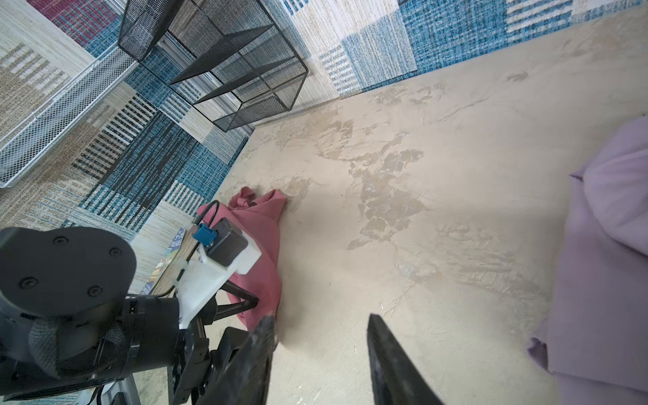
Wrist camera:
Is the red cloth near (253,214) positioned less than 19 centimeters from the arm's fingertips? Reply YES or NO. NO
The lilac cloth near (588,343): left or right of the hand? Confirmed: right.
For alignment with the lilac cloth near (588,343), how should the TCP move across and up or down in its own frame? It's 155 millimeters to the right and 40 millimeters down.
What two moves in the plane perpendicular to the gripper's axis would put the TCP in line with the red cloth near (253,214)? The sideways and vertical offset from the gripper's axis to the red cloth near (253,214) is 119 millimeters to the left and 125 millimeters down.
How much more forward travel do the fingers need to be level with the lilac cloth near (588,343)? 18 millimeters more.
